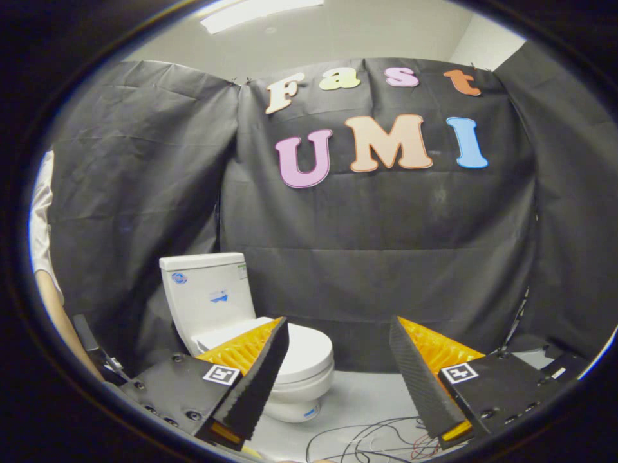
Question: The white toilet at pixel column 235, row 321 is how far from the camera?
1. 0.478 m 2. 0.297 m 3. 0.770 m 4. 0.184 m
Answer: 3. 0.770 m

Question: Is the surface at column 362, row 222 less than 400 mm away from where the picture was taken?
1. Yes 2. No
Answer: 2. No

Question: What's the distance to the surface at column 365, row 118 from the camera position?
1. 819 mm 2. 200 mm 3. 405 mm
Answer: 1. 819 mm

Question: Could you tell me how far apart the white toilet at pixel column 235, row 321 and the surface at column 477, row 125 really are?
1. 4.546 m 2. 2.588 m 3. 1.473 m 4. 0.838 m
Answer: 3. 1.473 m

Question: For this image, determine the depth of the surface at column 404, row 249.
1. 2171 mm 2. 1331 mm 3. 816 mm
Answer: 3. 816 mm

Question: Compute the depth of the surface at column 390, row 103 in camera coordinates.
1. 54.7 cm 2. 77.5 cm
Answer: 2. 77.5 cm

